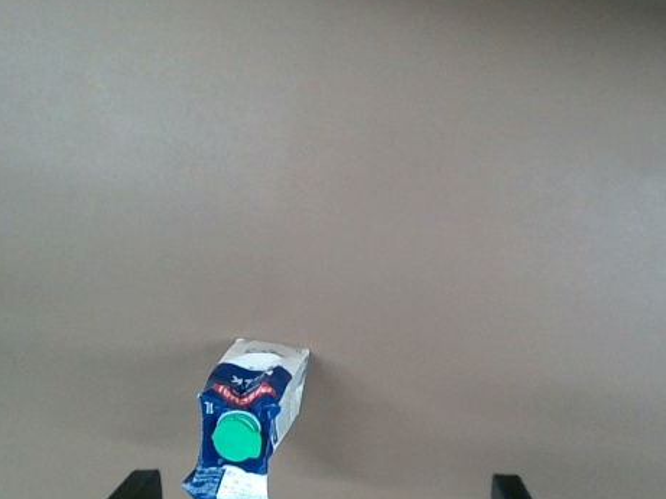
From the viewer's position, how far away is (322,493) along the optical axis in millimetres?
574

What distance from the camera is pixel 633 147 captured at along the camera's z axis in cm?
54.2

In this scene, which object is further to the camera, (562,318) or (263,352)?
(562,318)

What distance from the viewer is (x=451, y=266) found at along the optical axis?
55.8cm

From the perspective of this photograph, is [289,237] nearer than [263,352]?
No

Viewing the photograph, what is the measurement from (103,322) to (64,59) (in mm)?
263

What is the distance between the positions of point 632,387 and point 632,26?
36.1 centimetres

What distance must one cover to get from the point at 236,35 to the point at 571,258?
399 mm

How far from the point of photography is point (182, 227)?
0.573m

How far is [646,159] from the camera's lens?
1.778 feet

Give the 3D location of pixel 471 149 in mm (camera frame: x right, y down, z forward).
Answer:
(138, -99, 552)

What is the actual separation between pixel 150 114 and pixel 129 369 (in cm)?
25.9

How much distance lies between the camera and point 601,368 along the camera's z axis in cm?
55.2

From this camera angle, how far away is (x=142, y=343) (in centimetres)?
58.0

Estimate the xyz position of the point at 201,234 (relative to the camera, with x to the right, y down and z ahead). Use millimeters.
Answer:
(-131, -14, 572)

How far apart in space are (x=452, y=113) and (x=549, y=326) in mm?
236

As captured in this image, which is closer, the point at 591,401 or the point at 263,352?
the point at 263,352

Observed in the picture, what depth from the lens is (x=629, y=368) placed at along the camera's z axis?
550 millimetres

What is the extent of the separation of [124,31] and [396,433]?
1.592ft

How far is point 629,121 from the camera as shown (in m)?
0.541

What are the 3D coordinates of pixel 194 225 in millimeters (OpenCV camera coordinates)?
(-138, -23, 573)
